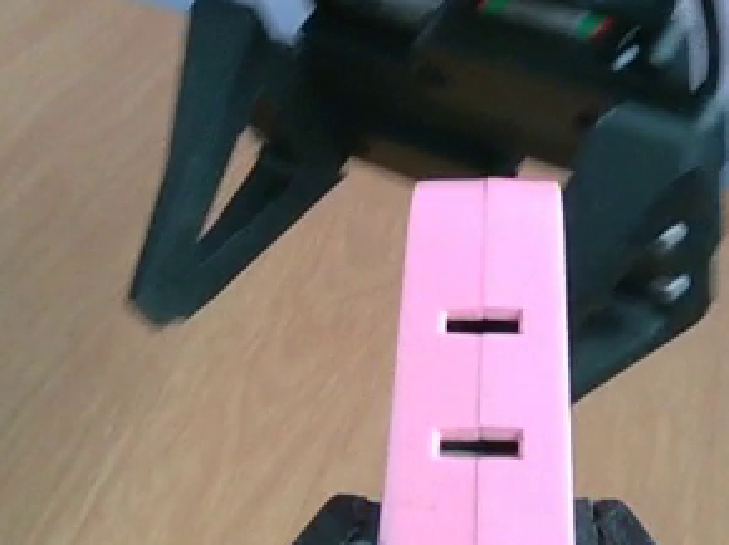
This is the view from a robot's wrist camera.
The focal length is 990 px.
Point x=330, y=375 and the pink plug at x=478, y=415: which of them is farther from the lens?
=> Point x=330, y=375.
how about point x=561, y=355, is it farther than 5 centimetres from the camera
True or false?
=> True.
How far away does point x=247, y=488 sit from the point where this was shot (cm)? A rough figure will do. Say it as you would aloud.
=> Forty-five centimetres.
